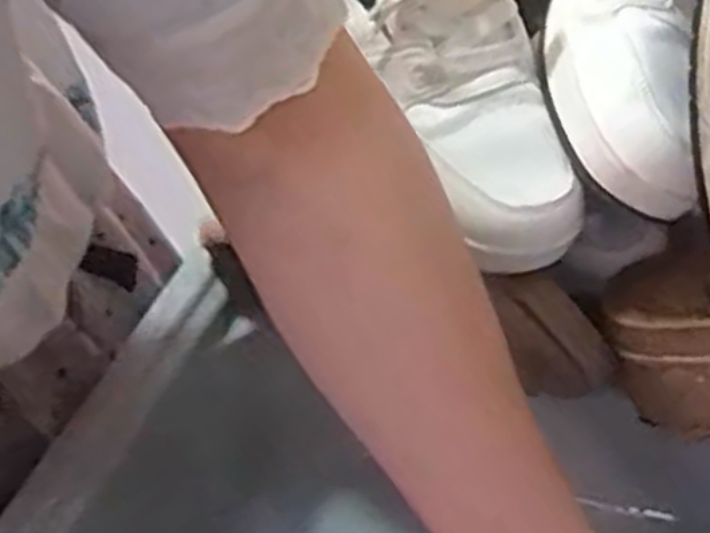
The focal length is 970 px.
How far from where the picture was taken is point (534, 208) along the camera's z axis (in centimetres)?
44.6

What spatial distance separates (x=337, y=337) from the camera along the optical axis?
374 millimetres

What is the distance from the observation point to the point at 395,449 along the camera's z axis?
1.273 ft

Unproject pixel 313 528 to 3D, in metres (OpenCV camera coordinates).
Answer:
(-0.022, 0.165, 0.631)

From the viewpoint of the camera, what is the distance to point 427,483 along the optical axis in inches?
15.19

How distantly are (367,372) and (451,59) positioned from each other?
164mm

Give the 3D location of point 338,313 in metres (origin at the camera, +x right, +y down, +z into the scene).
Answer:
(-0.003, 0.018, 0.370)

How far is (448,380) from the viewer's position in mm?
376

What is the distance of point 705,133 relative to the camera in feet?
1.289

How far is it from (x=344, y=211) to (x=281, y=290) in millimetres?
42

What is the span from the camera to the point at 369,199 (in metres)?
0.361

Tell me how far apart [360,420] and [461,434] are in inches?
1.66

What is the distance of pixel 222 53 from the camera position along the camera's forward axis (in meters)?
0.321

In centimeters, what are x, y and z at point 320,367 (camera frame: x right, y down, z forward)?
(-1.1, 4.0, 39.2)

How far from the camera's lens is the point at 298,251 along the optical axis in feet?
1.203
